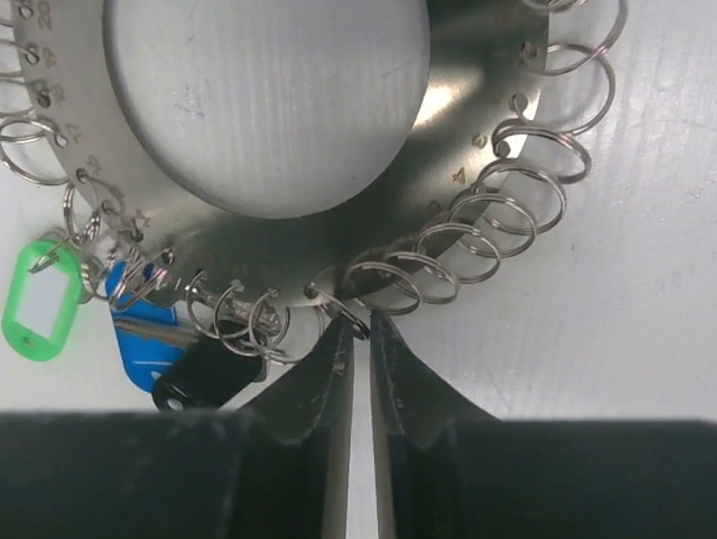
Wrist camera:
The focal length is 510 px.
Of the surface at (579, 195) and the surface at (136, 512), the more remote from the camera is the surface at (579, 195).
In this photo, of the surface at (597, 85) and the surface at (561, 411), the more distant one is the surface at (561, 411).
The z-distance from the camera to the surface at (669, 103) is 4.7 in.
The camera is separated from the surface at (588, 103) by 4.8 in.
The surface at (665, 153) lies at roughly 4.8 in from the camera.
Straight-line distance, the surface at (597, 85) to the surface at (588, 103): 0.2 in.
